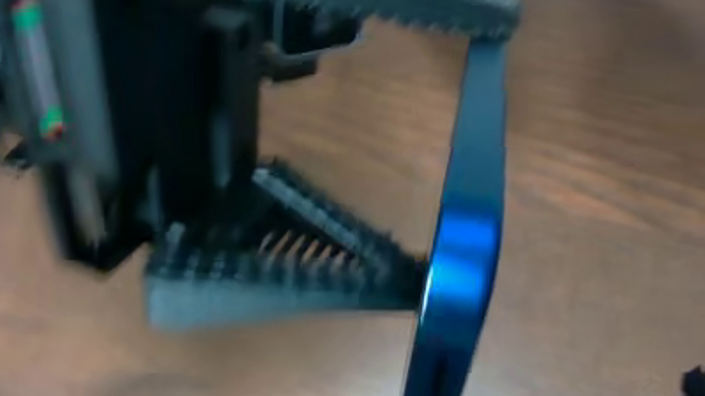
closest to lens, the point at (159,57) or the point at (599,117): the point at (159,57)
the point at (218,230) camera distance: 7.1 in
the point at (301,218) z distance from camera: 7.5 in
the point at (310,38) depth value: 8.5 in
